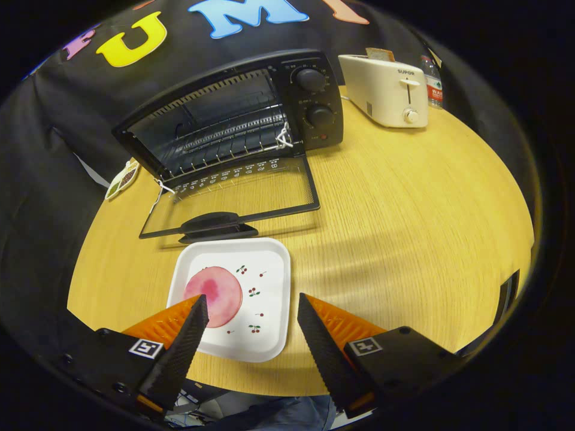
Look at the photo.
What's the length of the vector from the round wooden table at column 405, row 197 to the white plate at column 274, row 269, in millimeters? 187 mm.
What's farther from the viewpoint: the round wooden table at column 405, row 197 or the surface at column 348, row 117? The surface at column 348, row 117.
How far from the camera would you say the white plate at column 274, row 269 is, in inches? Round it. 8 in.
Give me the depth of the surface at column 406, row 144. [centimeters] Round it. 26 cm.
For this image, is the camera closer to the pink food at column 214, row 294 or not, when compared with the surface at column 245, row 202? Yes.
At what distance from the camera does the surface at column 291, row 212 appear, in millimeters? 187 mm.
